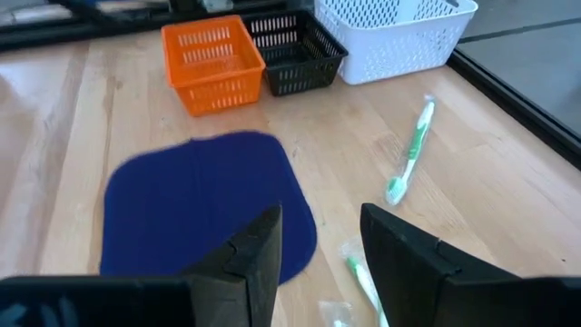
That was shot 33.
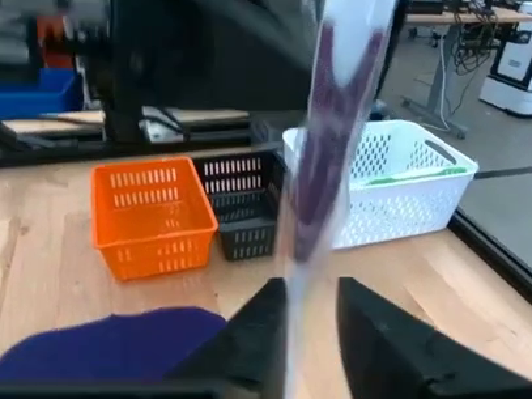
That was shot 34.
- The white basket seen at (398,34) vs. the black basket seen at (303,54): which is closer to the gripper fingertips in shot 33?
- The white basket.
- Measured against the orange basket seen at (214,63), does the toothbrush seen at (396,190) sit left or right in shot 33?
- Right.
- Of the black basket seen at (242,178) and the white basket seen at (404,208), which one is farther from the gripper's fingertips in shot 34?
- The black basket.
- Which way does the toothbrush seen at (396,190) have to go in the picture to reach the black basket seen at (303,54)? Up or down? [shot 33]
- Up.
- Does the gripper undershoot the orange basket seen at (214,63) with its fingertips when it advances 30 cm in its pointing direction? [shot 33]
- Yes.
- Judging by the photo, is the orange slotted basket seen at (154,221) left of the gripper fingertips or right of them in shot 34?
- Left.
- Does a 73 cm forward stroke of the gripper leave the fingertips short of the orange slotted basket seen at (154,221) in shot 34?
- No.
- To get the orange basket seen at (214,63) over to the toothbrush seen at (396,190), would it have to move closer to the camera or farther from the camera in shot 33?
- Closer.
